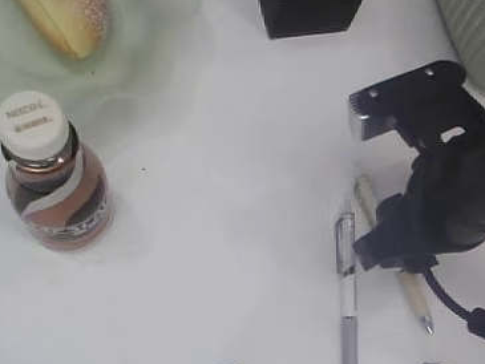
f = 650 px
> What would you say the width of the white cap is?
3 centimeters
